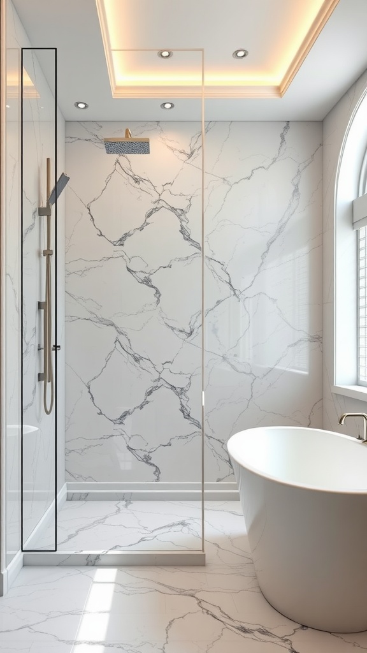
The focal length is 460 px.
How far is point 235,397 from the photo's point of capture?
11.4ft

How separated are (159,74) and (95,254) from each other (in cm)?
144

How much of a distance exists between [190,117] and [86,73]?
2.30 ft

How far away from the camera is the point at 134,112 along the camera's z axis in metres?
2.56

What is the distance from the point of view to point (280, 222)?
3.55 m

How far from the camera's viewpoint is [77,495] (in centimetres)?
260

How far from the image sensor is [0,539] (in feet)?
7.11

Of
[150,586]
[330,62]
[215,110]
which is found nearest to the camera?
[150,586]

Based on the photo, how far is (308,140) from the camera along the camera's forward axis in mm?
3553

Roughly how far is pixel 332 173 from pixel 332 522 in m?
2.55

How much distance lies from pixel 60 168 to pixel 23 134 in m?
0.25

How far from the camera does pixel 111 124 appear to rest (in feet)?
8.31

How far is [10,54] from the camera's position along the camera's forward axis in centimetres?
227

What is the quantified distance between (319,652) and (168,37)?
3299mm

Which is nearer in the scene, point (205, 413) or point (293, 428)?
point (293, 428)

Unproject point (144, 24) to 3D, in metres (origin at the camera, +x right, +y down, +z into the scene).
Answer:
(-0.23, -1.79, 2.72)

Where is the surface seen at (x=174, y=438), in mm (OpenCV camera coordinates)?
(-49, 642, 2637)

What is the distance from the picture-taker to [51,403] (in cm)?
251

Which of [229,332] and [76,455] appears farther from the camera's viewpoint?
[229,332]

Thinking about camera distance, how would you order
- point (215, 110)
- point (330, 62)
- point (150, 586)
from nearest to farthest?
1. point (150, 586)
2. point (330, 62)
3. point (215, 110)

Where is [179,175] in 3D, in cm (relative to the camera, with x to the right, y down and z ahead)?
(-2, -83, 254)

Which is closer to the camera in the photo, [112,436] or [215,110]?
[112,436]

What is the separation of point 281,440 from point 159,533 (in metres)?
0.91
